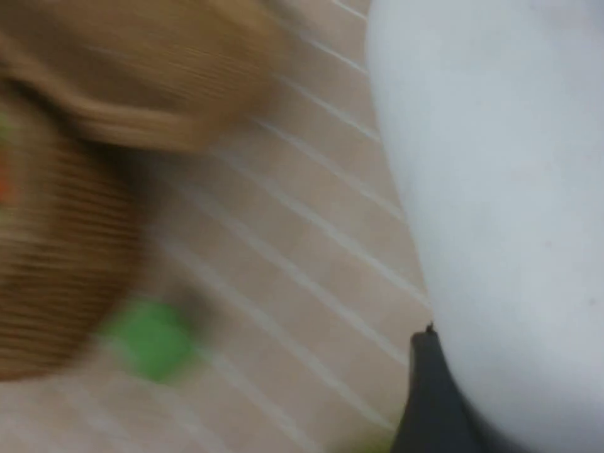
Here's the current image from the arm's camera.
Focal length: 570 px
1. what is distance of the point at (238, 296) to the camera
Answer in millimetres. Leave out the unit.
410
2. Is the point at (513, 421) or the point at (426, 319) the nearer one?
point at (513, 421)
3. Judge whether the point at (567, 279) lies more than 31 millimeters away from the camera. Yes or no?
Yes
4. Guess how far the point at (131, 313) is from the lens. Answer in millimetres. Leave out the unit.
393
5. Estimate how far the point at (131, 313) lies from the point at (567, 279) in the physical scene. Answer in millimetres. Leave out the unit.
356
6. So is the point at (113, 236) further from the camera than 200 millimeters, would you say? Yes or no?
Yes
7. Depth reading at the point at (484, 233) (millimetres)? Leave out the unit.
82
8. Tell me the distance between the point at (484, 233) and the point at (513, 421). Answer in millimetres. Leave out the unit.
28
